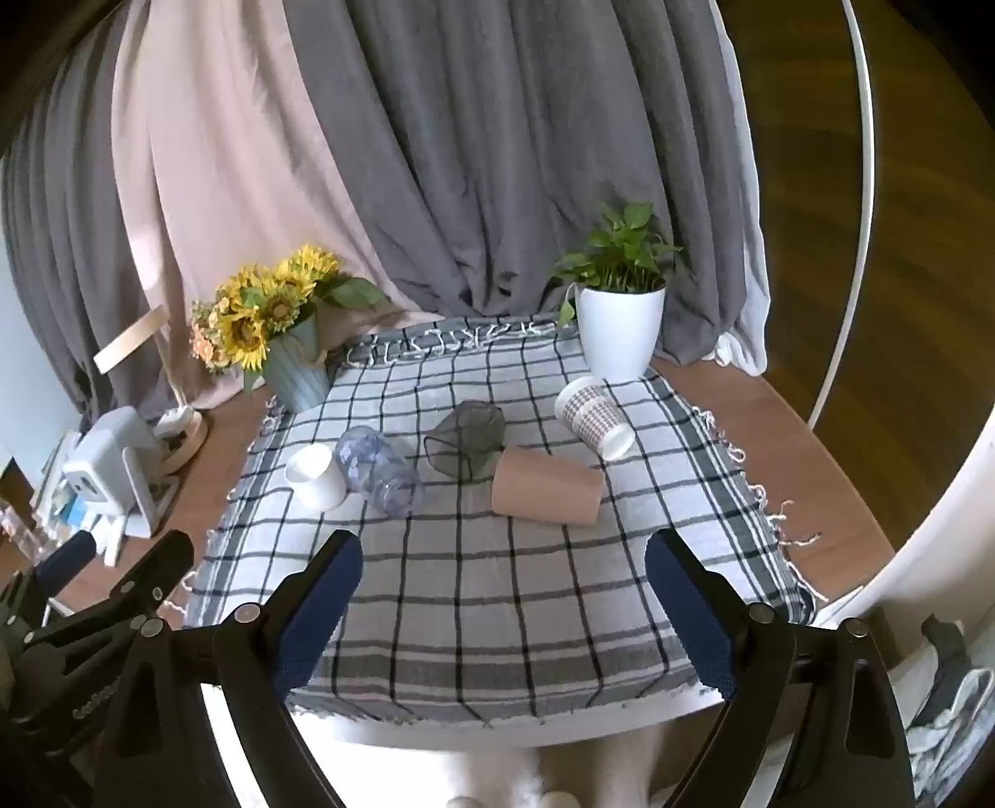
- Suppose the white cup @ <312, 472> and the patterned paper cup @ <582, 408> switched positions. On which side of the patterned paper cup @ <582, 408> would the white cup @ <312, 472> then be, left or right?
- Right.
- Mirror the photo across its vertical centre line. From the white cup @ <312, 472>, which way is the white potted plant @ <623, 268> now, left or right?
- Left.
